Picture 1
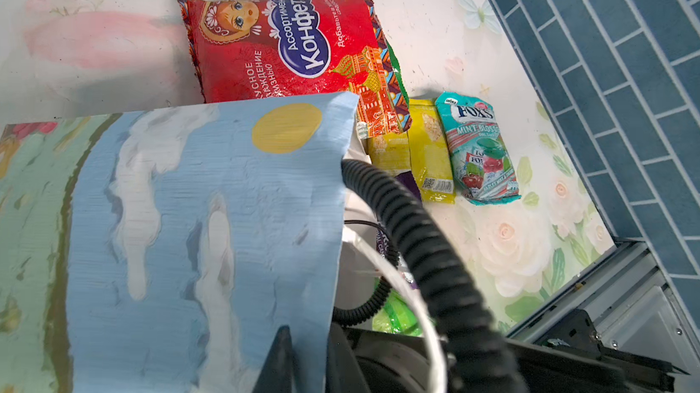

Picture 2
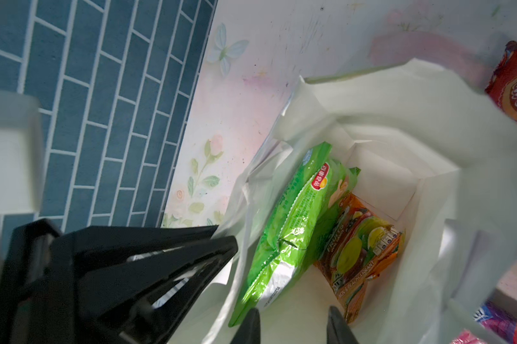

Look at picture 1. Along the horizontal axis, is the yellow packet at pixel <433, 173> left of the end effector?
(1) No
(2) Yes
1
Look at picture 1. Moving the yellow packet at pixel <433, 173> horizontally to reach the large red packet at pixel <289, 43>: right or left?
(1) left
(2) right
1
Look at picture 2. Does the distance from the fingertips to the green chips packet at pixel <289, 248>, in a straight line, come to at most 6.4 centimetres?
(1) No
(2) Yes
1
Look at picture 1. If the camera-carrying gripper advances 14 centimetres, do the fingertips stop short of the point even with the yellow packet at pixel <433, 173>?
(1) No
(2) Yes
2
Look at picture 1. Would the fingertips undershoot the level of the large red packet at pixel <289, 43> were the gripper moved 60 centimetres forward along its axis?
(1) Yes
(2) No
2
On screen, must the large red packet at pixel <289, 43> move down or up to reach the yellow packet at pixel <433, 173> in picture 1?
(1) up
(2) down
2
